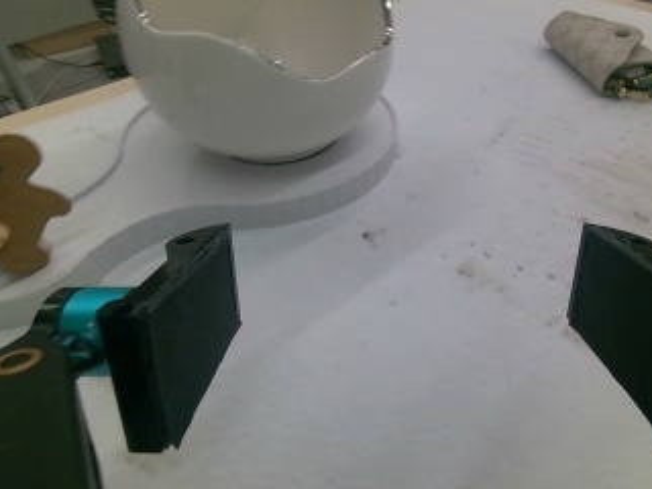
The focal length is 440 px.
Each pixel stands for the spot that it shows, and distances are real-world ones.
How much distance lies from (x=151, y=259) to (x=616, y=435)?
202 millimetres

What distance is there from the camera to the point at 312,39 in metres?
0.277

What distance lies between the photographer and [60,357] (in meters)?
0.066

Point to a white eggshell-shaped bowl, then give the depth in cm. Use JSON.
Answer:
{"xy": [261, 70], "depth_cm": 18.1}

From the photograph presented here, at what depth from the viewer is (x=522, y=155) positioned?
0.872ft

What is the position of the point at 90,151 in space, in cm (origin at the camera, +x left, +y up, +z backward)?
(14.1, 5.6, -27.6)

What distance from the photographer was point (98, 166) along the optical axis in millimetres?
257

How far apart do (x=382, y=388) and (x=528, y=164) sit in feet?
0.580

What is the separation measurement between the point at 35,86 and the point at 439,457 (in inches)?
86.45

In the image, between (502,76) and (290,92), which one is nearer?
(290,92)

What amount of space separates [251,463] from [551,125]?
279 millimetres

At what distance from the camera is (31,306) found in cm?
18.8

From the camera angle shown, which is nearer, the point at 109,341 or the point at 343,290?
the point at 109,341

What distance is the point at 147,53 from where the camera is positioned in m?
0.194

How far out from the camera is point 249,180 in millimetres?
235

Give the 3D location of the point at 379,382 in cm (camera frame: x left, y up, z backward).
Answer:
(-2.0, -5.0, -15.9)

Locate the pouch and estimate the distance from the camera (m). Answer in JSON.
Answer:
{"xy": [612, 53], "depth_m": 0.311}

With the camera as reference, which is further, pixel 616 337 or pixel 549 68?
pixel 549 68

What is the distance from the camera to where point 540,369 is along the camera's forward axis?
158 millimetres
